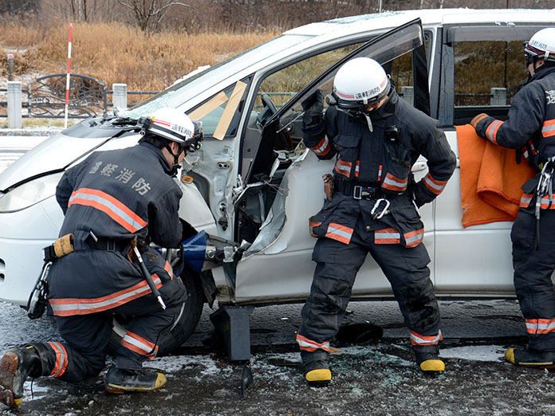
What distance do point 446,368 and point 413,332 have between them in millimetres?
315

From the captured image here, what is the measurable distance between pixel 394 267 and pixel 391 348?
774mm

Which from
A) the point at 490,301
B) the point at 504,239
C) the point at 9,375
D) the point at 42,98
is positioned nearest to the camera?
the point at 9,375

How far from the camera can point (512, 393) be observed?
13.1 feet

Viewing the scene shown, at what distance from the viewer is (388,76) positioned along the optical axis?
4171mm

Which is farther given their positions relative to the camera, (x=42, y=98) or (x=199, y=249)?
(x=42, y=98)

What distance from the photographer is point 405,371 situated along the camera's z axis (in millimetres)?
4286

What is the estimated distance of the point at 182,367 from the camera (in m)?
4.36

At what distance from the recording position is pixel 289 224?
4.24 metres

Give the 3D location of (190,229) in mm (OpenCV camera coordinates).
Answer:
(-496, 121, 4262)

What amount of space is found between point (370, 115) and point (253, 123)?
85 centimetres

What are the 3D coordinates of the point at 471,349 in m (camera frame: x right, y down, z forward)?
(1.24, 0.90, 4.63)

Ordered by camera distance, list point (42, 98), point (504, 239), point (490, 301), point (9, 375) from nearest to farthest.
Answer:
point (9, 375) < point (504, 239) < point (490, 301) < point (42, 98)

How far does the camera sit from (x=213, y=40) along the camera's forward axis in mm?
27423

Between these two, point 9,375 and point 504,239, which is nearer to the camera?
point 9,375

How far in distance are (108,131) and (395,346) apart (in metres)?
2.23

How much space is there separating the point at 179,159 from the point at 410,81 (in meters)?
1.54

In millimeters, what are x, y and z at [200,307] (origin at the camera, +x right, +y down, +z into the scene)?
(-463, 599, 4485)

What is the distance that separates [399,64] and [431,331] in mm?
1648

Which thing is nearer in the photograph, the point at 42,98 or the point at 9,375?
the point at 9,375

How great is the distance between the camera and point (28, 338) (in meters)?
4.79

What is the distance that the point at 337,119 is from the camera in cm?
411

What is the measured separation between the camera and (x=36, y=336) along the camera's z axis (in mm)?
4815
